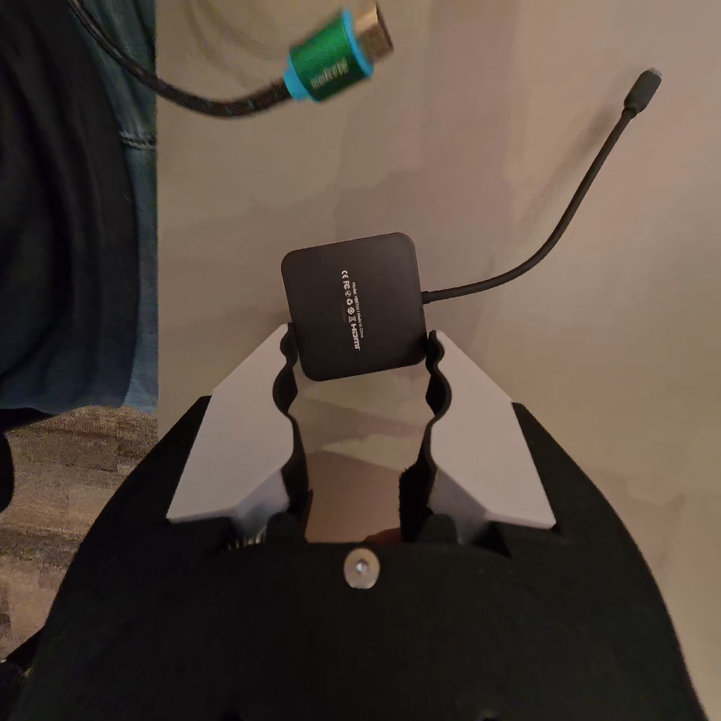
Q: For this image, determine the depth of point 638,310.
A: 7.4 in.
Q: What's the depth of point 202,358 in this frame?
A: Roughly 9.1 in from the viewpoint.
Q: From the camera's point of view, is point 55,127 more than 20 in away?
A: No.
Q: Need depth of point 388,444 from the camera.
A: That's 8.5 in.
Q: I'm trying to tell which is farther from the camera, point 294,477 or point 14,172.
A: That would be point 14,172.
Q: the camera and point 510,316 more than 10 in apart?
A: No.
